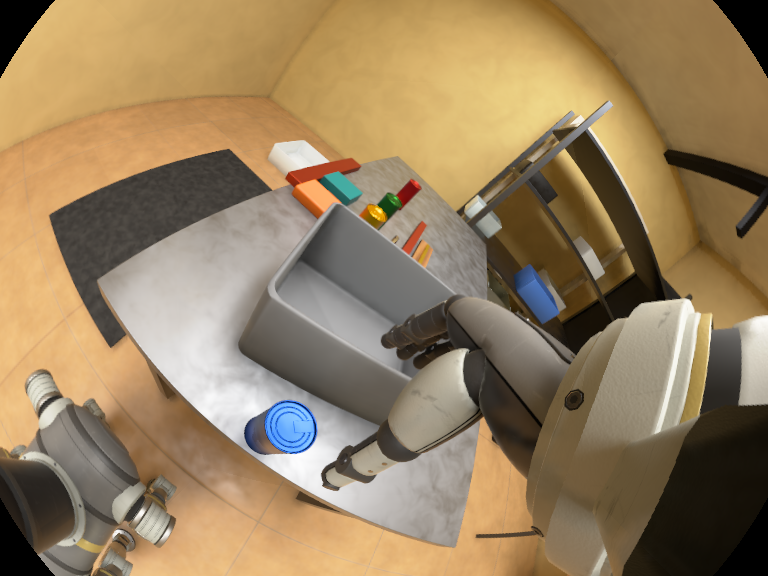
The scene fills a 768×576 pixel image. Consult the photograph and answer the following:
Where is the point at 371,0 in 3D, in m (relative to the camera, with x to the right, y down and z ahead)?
(-0.148, -3.409, 1.774)

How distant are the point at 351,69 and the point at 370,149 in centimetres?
109.0

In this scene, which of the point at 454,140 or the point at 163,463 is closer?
the point at 163,463

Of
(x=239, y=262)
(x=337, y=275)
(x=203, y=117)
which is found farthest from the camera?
(x=203, y=117)

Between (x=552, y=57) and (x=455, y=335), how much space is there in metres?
3.38

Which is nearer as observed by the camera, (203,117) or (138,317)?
(138,317)

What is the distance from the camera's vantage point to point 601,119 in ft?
5.74

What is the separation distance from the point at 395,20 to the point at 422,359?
3540 mm

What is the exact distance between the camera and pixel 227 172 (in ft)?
5.27

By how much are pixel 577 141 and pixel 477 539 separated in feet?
10.36

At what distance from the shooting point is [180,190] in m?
1.25

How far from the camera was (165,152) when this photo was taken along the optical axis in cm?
129.1

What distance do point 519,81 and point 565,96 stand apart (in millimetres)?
535

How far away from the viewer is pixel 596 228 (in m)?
2.39

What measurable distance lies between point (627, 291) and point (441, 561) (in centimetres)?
337.1

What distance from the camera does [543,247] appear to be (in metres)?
2.78

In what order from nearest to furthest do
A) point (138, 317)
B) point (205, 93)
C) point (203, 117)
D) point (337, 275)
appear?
point (138, 317), point (337, 275), point (203, 117), point (205, 93)

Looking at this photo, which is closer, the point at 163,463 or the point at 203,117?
the point at 163,463

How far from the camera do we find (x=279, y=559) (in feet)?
1.99

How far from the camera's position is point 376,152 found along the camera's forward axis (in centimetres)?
288.2

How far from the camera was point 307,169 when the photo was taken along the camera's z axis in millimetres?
744

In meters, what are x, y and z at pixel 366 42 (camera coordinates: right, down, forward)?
(-0.205, -2.876, 2.135)

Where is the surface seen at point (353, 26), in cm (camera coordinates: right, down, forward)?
(-36.6, -313.7, 203.5)
